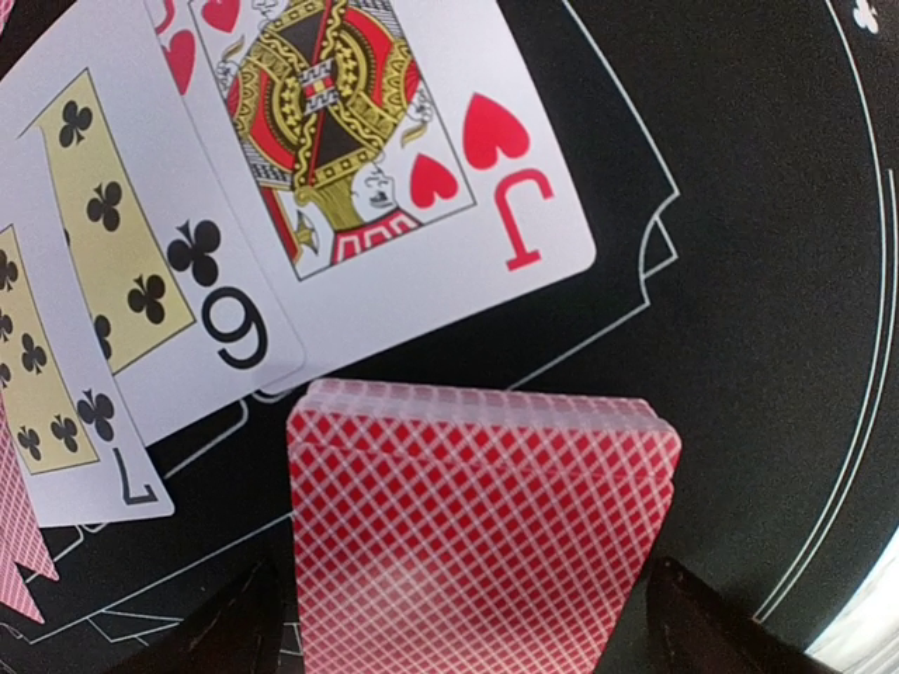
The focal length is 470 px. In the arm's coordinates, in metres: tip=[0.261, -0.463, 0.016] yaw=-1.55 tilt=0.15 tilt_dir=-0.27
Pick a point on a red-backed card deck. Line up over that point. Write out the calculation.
Red-backed card deck: at (475, 527)
Spot straight below the gripper: (462, 592)
Error right in the image ~ 0.002 m
Error up in the image ~ 0.028 m
Image right, in the arm's axes = (cos(yaw), sin(yaw)) = (cos(-1.55), sin(-1.55)) = (0.021, -1.000)
Image up, in the arm's axes = (-sin(yaw), cos(yaw)) = (1.000, 0.021)
Move = error right * image right + error up * image up = 0.002 * (0.021, -1.000) + 0.028 * (1.000, 0.021) = (0.028, -0.001) m
New position = tip + move = (0.261, -0.463) + (0.028, -0.001) = (0.289, -0.464) m
Length of the move = sqrt(0.028**2 + (-0.001)**2) = 0.028 m
Lined up to begin with (within 0.02 m)? 0.028 >= 0.02, so no
